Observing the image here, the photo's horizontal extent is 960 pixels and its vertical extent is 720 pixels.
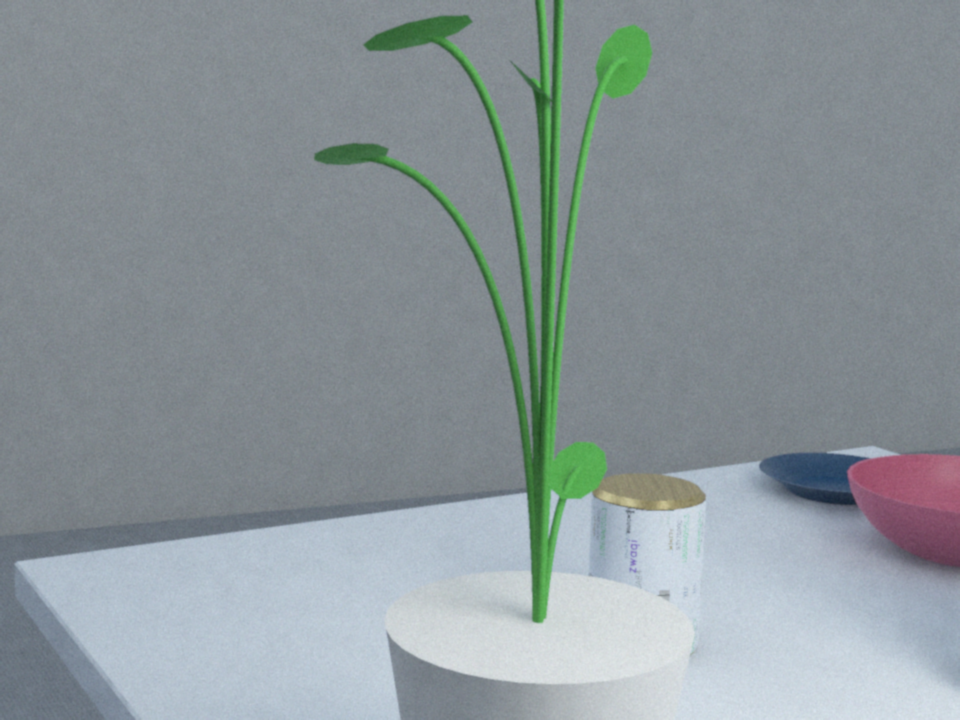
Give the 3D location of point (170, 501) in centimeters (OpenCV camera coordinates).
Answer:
(-83.1, 38.0, 390.9)

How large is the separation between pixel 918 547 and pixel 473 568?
348 millimetres

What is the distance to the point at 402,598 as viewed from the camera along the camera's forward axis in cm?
68.3

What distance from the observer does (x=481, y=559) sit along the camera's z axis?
44.71 inches

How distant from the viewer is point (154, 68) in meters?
3.687

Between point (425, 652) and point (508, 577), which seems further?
point (508, 577)

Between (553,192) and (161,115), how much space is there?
3274 millimetres

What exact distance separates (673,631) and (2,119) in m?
3.252

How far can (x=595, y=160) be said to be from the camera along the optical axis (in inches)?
166.50

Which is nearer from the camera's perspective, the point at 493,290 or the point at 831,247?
the point at 493,290

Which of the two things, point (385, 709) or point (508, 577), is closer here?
point (508, 577)

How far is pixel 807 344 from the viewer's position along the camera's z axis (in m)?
4.647

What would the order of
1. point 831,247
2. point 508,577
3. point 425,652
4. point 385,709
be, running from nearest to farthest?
point 425,652
point 508,577
point 385,709
point 831,247

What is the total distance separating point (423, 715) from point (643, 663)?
0.097 m

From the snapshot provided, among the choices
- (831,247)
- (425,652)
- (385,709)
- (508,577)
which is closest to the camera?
(425,652)

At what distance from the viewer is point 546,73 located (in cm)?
60.6

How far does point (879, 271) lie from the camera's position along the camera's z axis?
4708 mm

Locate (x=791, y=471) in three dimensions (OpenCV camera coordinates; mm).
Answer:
(297, 106, 1389)

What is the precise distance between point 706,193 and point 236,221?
56.90 inches

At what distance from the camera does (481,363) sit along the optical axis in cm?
420.2

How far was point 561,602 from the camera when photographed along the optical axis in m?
0.684

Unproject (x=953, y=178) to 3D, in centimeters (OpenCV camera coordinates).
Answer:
(154.8, -59.3, 475.9)

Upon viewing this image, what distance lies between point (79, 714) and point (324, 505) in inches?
56.32
